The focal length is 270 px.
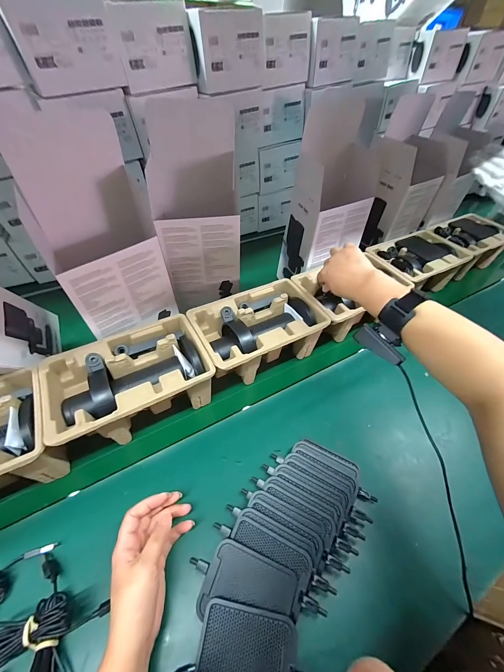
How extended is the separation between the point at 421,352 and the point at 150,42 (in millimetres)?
710

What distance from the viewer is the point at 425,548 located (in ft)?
1.158

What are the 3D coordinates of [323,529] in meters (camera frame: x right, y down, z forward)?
(0.089, 0.243, 0.334)

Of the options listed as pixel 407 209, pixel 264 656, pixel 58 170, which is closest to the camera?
pixel 264 656

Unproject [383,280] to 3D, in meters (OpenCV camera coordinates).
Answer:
(0.177, -0.074, 0.359)

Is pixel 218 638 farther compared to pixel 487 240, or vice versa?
pixel 487 240

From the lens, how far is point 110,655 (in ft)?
0.790

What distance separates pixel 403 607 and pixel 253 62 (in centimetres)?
98.3

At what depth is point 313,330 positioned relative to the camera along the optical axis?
470mm

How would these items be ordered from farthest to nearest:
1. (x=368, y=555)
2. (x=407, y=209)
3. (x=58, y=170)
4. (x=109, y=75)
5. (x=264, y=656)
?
(x=407, y=209) → (x=109, y=75) → (x=58, y=170) → (x=368, y=555) → (x=264, y=656)

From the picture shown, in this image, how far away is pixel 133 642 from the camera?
247 millimetres

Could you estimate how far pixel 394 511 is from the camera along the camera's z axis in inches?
15.25

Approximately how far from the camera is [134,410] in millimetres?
356

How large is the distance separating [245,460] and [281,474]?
0.061 meters

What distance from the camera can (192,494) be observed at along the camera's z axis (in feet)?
1.246

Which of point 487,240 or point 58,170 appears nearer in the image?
point 58,170

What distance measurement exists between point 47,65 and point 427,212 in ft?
2.839

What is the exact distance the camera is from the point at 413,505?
1.259ft

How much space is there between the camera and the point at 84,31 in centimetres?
43.3

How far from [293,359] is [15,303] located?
0.480 metres

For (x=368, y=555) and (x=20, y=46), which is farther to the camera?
(x=20, y=46)

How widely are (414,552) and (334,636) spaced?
14.3cm

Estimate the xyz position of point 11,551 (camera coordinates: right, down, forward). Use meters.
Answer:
(-0.294, 0.263, 0.326)
